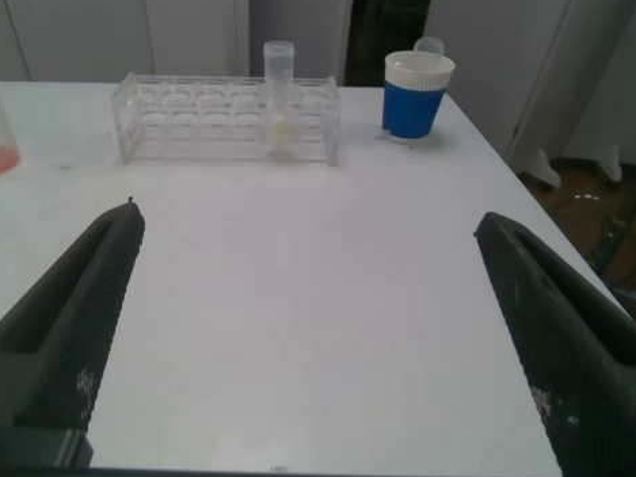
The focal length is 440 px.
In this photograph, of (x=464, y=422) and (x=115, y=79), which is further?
(x=115, y=79)

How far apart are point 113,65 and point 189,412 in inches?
53.58

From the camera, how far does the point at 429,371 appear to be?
0.297 metres

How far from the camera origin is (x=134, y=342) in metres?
0.291

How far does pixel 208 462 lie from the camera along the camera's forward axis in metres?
0.237

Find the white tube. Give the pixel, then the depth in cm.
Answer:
(280, 94), 46.7 cm

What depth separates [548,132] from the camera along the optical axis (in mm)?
1778

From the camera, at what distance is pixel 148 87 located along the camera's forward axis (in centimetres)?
47.8

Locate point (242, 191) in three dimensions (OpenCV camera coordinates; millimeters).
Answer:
(-77, -47, 439)

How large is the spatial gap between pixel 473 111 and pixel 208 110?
1373mm

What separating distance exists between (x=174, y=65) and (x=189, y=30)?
5.79 inches

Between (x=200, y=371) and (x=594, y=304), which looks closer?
(x=594, y=304)

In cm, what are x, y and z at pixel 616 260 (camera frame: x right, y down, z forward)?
(97.2, 7.4, 153.7)

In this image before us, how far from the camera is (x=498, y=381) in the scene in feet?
0.970

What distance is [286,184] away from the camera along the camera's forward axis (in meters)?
0.456

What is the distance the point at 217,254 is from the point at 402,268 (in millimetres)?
153

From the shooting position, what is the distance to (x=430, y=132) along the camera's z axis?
57.5 cm

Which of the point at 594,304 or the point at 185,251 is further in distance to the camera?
the point at 185,251
